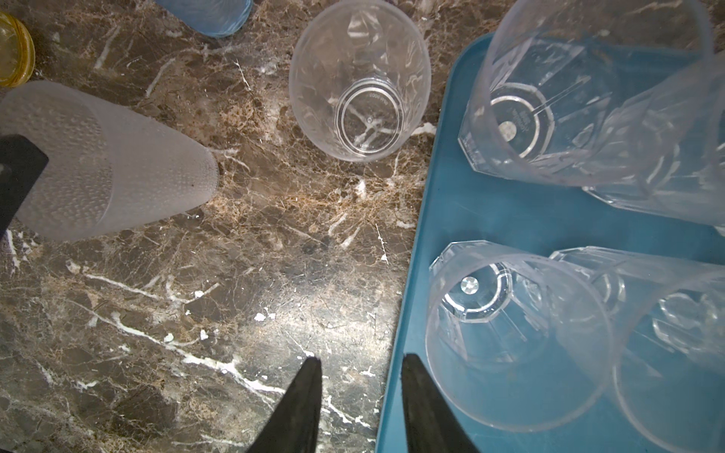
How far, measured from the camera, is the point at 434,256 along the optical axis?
21.0cm

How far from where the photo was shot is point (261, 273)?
235mm

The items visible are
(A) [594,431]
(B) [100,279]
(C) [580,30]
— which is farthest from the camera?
(B) [100,279]

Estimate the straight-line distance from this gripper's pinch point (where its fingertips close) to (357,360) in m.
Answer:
0.155

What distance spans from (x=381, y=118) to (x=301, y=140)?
6.9 centimetres

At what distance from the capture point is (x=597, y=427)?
21.4 centimetres

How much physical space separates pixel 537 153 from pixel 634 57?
0.284 ft

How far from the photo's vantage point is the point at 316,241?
8.87 inches

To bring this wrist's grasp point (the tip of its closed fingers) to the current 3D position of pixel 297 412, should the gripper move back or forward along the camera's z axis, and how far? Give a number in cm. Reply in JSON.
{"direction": "back", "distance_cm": 2.8}

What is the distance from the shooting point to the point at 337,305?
231 mm

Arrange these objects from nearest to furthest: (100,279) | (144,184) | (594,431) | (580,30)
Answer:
1. (144,184)
2. (580,30)
3. (594,431)
4. (100,279)

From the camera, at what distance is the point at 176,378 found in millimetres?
261

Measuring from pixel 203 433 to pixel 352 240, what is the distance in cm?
25.2

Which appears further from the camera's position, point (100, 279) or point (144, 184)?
point (100, 279)

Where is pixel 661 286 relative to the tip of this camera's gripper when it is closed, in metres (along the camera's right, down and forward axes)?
(0.133, -0.025, 0.017)

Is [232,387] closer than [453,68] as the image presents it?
No

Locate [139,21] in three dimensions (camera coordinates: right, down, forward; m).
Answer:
(-0.191, -0.164, 0.218)

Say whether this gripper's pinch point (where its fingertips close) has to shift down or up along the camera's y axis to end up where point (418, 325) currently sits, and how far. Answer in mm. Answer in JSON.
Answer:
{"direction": "down", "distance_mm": 30}

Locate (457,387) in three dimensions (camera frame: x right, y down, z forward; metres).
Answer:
(0.052, 0.081, 0.136)

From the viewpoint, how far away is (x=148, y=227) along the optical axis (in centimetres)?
24.3

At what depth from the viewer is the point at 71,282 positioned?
261 mm

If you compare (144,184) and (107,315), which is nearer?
(144,184)

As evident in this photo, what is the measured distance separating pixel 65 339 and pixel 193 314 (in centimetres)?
15.7

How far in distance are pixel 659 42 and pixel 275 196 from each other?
304mm

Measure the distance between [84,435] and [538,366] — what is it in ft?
1.511

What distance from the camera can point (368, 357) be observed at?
0.767 ft

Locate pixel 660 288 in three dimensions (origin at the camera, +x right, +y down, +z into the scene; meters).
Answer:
(0.133, 0.026, 0.112)
